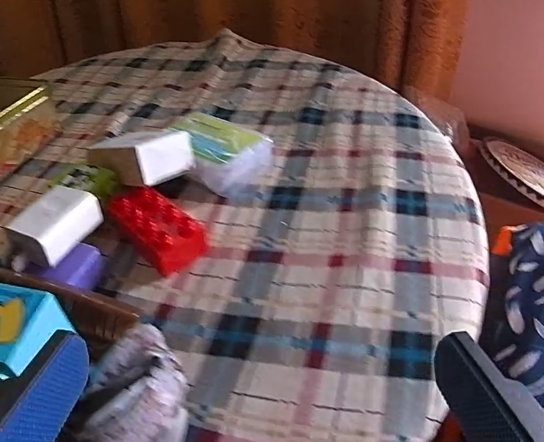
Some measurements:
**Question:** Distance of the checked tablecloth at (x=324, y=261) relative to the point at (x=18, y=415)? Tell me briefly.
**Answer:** About 17 centimeters apart.

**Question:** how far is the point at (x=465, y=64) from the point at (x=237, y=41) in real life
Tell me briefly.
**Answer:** Around 52 centimeters, point to point.

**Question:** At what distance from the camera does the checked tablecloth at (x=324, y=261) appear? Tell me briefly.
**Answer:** Maybe 22 centimeters.

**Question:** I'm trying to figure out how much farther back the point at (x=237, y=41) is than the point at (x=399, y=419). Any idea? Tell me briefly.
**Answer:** 32 centimeters behind.

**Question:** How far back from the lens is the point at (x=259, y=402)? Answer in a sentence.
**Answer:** I'd estimate 16 centimeters.

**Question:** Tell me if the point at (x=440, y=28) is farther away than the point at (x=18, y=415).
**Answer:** yes

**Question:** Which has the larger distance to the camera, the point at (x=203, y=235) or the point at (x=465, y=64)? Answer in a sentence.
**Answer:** It's the point at (x=465, y=64).

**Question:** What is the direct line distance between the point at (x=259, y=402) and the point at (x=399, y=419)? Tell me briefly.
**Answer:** 6 centimeters or so.

